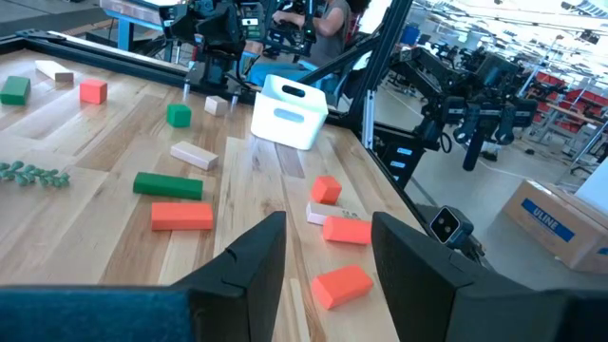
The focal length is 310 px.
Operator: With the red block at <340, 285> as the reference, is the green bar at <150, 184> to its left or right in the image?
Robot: left
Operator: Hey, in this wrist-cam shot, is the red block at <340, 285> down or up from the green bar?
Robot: down
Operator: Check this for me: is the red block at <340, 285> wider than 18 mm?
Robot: yes
